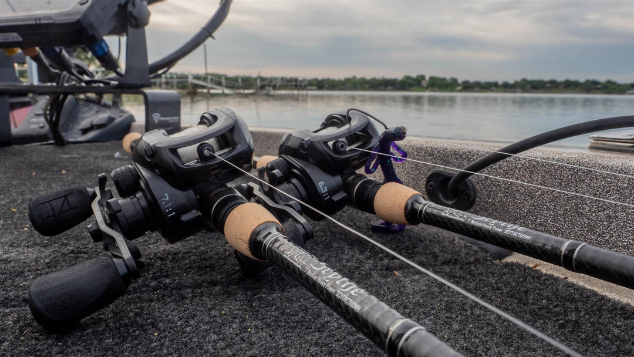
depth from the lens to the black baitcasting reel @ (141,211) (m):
0.200
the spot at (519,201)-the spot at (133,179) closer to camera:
spot at (133,179)
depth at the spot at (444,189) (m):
0.261
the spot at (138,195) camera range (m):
0.204
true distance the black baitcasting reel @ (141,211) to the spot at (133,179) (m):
0.014
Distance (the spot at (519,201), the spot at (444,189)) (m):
0.036
